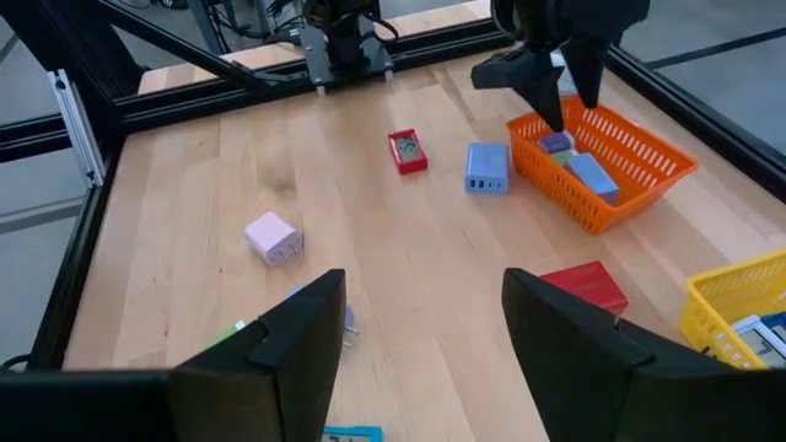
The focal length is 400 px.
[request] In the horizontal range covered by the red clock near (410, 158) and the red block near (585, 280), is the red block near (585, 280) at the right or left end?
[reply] right
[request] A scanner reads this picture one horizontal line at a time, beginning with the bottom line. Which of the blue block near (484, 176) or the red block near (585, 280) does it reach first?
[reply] the red block
